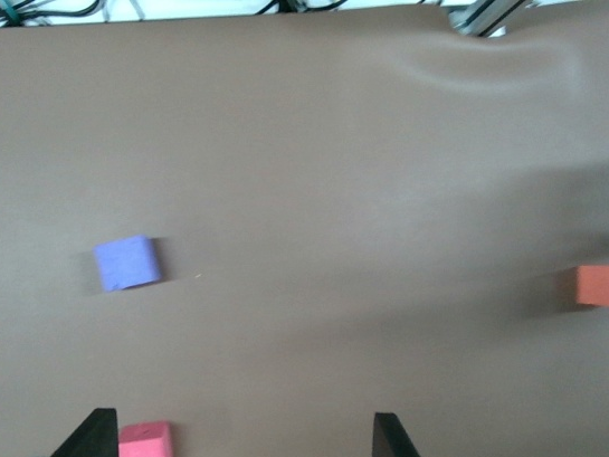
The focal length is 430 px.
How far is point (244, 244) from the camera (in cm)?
61.1
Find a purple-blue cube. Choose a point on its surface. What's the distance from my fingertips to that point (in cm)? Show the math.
Where the fingertips would meet: pixel (246, 436), depth ≈ 16.4 cm
Purple-blue cube: pixel (126, 264), depth ≈ 54.0 cm
Ahead = object depth - fingertip depth = 54.0 - 16.4 = 37.6 cm
Right of the fingertips ≈ -17.3 cm
Down from the fingertips ≈ -7.3 cm
Straight-line distance = √(ahead² + right² + down²) = √(37.6² + (-17.3)² + (-7.3)²) = 42.0 cm
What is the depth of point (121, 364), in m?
0.594
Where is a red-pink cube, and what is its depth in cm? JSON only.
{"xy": [144, 455], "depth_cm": 54.8}
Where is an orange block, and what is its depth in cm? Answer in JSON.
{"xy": [601, 287], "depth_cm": 63.4}
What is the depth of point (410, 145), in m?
0.638
